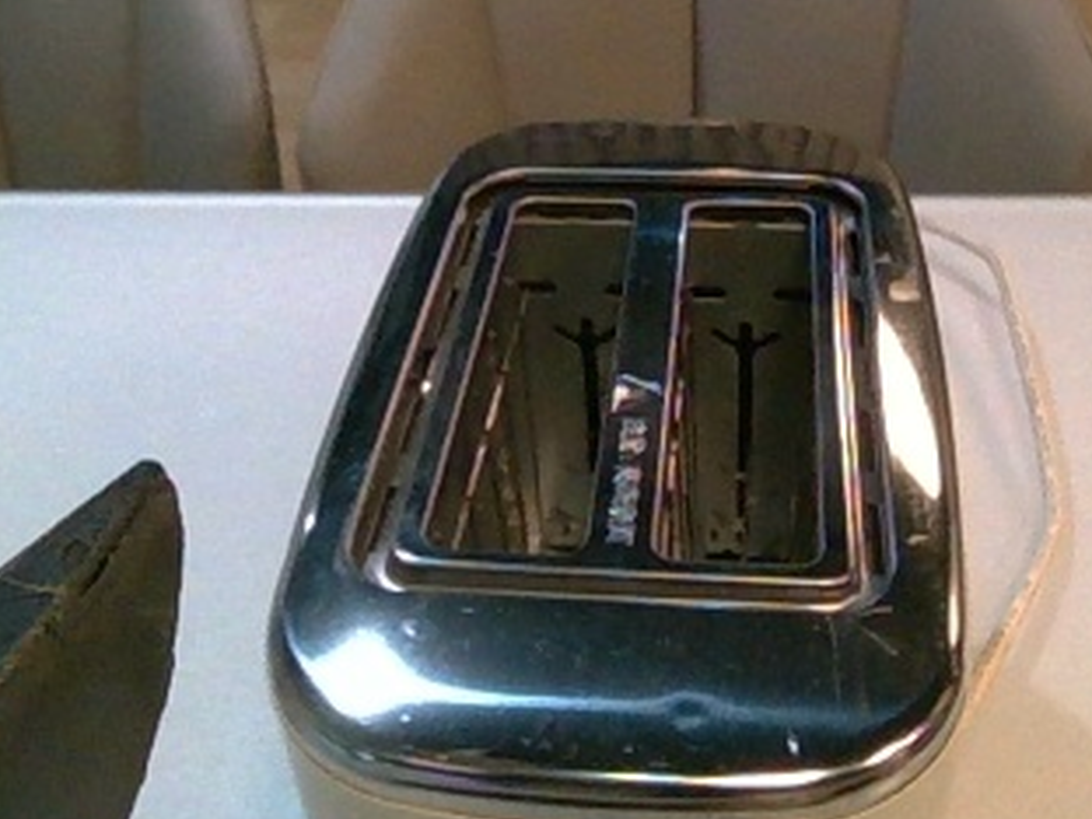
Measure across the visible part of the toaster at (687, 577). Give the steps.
Actual span ≈ 15.0 cm
Edge pixels: (281, 577), (960, 577)
Span in pixels = 960 - 281 = 679 px
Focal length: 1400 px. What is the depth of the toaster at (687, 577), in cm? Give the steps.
Distance from the camera = focal length × actual span / span in pixels = 1400 × 15.0 / 679 = 30.9 cm
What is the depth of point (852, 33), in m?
0.910
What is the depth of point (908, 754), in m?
0.272
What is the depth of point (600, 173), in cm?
44.1
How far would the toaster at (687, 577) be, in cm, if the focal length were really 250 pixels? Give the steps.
Distance from the camera = focal length × actual span / span in pixels = 250 × 15.0 / 679 = 5.5 cm
